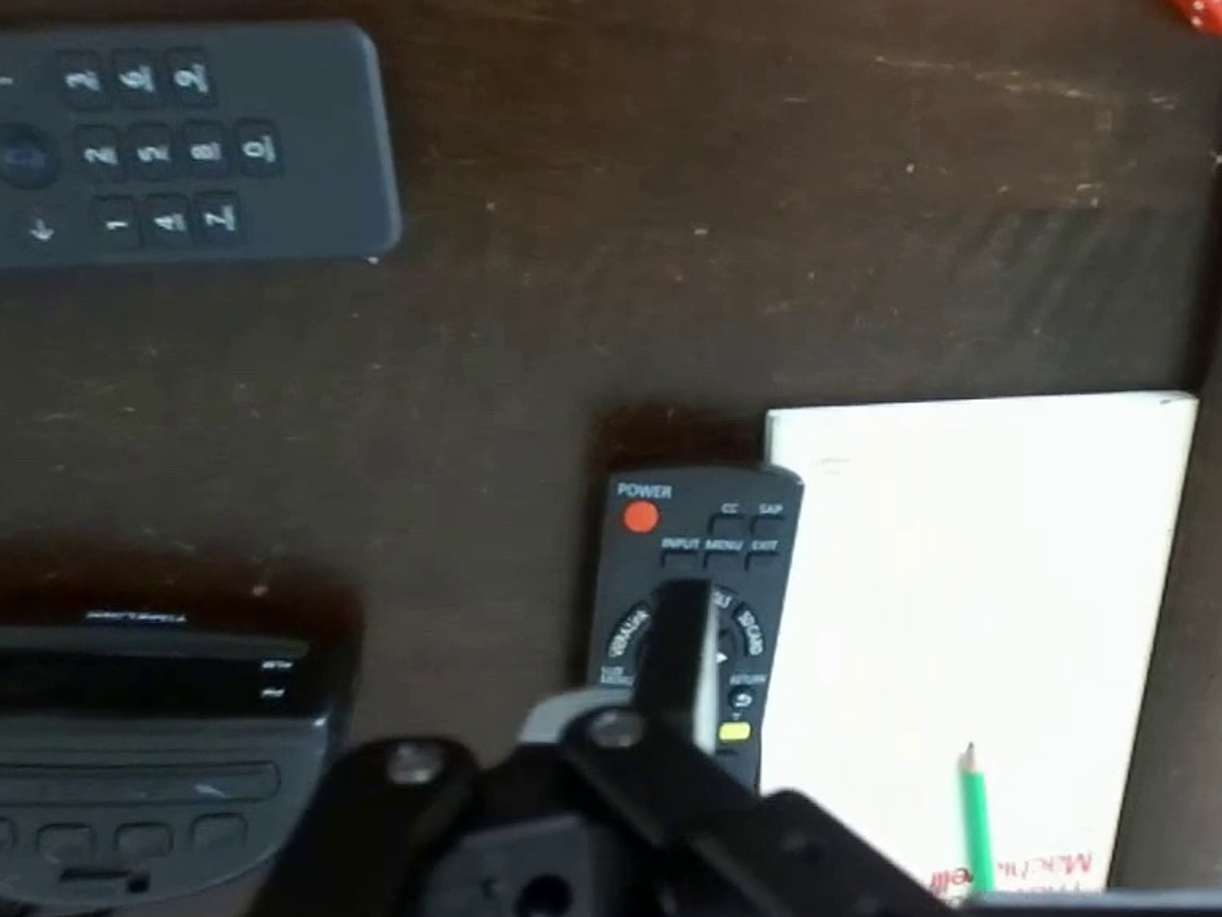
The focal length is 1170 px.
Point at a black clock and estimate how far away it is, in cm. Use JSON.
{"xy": [106, 746], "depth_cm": 25.2}
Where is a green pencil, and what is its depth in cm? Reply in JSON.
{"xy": [975, 825], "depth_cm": 36.9}
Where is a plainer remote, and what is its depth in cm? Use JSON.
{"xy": [222, 155], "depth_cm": 22.6}
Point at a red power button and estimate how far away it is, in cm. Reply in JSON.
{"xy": [642, 520], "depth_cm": 28.2}
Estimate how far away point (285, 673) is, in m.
0.28
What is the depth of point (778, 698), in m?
0.34
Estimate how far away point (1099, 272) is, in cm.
31.2
